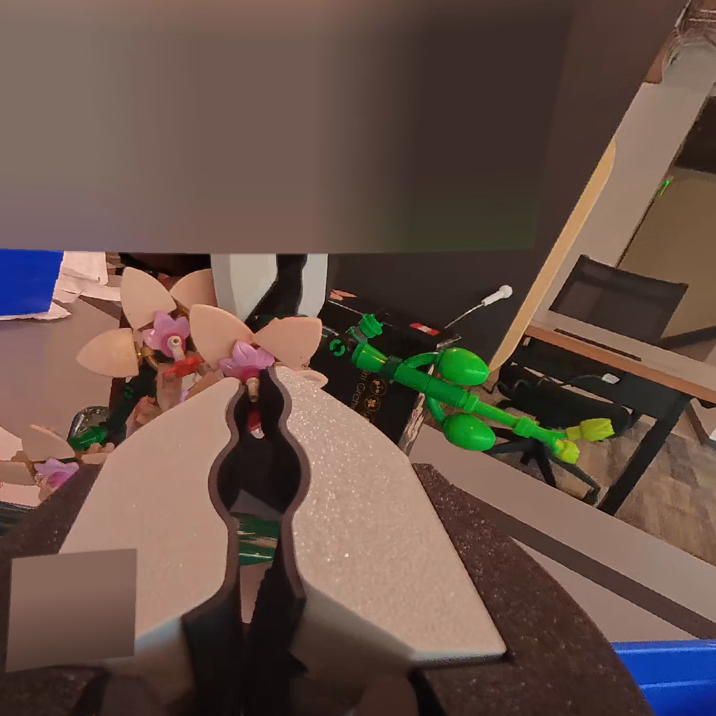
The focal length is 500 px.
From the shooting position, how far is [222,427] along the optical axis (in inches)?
3.89

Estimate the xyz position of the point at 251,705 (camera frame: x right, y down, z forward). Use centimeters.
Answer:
(-5.9, 19.2, 24.9)

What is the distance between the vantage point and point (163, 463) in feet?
0.286

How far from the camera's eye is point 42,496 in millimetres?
175

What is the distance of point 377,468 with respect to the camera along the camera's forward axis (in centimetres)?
9.4

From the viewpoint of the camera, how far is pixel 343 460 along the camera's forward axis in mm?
95

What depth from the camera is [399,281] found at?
493 millimetres

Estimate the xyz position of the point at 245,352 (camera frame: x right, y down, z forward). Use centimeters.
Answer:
(-3.6, -0.1, 15.2)

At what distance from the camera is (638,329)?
2505mm

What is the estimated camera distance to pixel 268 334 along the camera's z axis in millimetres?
155

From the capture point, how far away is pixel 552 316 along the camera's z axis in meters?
2.182

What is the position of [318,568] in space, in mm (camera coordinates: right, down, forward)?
(-6, 31, 71)
